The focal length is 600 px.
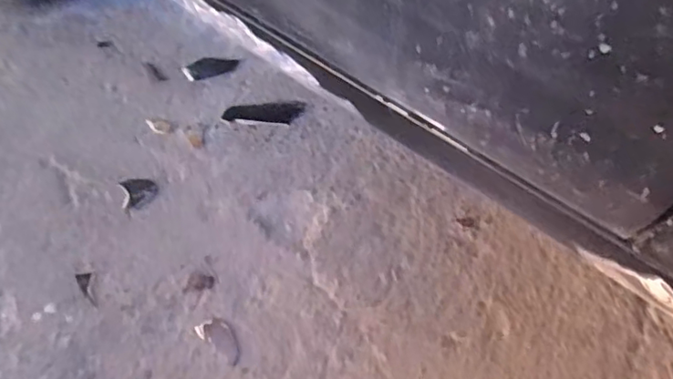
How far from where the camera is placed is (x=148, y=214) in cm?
73.3

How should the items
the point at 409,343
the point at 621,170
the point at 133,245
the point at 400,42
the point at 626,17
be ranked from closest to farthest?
the point at 626,17, the point at 621,170, the point at 400,42, the point at 409,343, the point at 133,245

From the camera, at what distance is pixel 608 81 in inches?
11.16

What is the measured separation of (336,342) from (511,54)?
1.321ft

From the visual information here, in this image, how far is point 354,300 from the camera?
664 mm

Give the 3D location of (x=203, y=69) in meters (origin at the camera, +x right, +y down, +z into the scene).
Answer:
(-0.204, -0.184, 0.921)

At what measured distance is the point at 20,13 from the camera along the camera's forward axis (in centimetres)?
102.2

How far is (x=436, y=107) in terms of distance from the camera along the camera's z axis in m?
0.395

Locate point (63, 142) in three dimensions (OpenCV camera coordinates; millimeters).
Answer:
(-374, -64, 822)

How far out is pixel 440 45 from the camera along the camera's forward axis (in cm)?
34.8

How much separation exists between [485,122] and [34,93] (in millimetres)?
745

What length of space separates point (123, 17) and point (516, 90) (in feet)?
2.829

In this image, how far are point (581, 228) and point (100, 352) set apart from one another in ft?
1.587

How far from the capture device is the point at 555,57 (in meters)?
0.295

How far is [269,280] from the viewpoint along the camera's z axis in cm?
67.8

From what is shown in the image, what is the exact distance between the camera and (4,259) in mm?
688

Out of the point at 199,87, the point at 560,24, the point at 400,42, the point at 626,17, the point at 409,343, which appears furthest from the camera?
the point at 199,87

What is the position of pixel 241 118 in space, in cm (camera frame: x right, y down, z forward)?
(-13.4, -9.9, 84.5)

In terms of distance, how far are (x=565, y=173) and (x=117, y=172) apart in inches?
23.55

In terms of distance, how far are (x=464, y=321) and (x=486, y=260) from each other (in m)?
0.092

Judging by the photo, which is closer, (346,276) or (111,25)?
(346,276)

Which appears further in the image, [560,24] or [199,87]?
[199,87]

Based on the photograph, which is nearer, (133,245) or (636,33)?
(636,33)
